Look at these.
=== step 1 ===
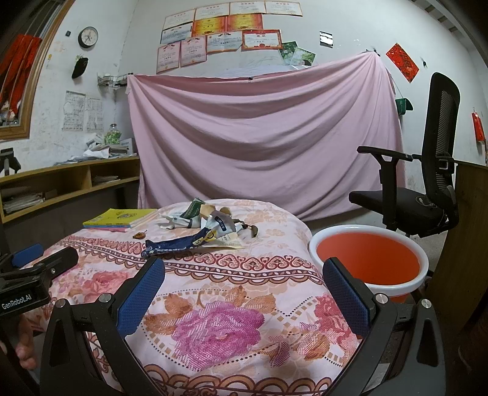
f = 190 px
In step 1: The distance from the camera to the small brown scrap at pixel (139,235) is 329 millimeters.
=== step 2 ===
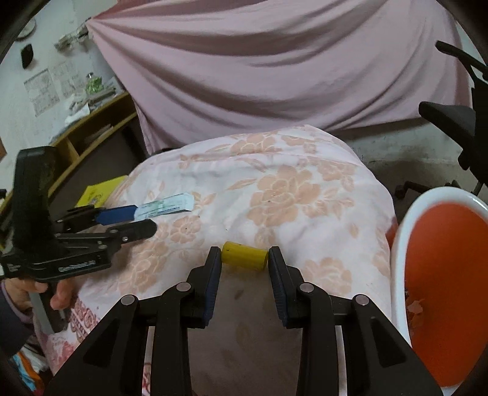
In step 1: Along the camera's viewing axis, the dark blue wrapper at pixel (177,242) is 272 millimeters out.
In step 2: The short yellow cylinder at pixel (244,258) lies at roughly 118 millimeters from the camera.
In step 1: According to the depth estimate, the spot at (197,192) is 1159 millimeters from the camera.
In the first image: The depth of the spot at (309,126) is 1015 millimeters.
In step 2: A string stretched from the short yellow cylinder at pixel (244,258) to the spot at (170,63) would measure 924 millimeters.
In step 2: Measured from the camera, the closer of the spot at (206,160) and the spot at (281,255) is the spot at (281,255).
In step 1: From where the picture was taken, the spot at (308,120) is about 1010 millimeters away.
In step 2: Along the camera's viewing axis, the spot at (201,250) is 150 millimeters out.
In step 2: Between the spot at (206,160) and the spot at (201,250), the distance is 112 millimeters.
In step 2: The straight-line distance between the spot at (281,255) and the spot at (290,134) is 152 millimeters.
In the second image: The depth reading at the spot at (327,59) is 543 millimeters.
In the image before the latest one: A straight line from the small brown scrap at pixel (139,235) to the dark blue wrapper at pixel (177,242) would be 117 millimeters long.
